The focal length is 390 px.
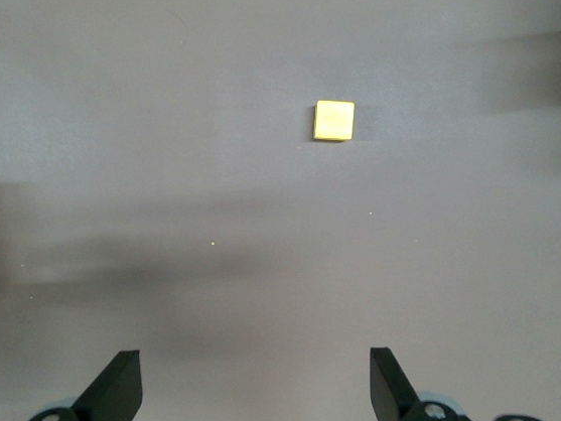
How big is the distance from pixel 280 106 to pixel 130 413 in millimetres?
491

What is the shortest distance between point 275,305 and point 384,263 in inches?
7.20

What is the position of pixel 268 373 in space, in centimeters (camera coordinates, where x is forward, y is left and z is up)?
(63.7, 2.0, -26.8)

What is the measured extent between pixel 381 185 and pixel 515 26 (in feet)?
0.942

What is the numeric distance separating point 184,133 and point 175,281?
0.232 m

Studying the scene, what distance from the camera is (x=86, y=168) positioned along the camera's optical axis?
0.597m

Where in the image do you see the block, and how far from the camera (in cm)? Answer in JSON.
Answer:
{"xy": [333, 121], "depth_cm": 53.1}

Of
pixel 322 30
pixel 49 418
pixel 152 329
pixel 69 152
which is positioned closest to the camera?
pixel 49 418

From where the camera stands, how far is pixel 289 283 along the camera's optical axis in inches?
24.09

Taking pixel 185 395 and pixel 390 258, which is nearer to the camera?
pixel 390 258

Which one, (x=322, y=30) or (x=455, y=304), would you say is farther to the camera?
(x=455, y=304)

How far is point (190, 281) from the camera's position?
0.618 meters

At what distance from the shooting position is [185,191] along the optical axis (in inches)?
23.47

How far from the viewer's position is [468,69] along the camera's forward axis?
21.80 inches

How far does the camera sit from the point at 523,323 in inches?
23.90

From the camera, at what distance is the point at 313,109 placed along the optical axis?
0.571 meters

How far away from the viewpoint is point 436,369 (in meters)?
0.624

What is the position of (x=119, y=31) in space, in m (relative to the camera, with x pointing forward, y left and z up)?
(0.564, 0.234, 0.260)
